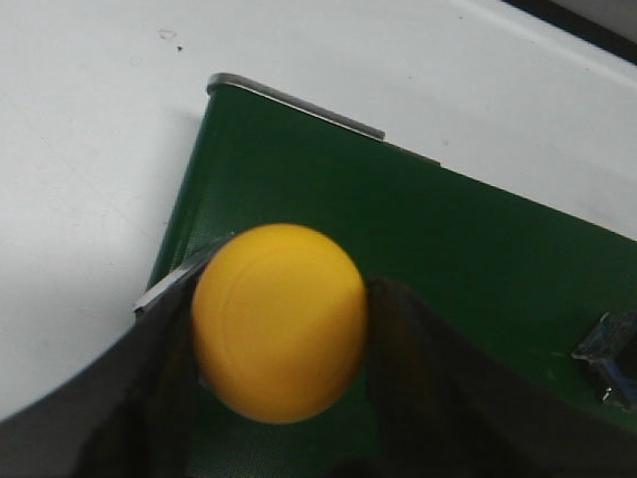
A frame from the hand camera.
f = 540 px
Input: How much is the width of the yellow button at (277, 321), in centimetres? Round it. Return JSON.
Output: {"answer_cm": 4}
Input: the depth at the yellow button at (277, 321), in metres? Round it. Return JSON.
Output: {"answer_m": 0.11}
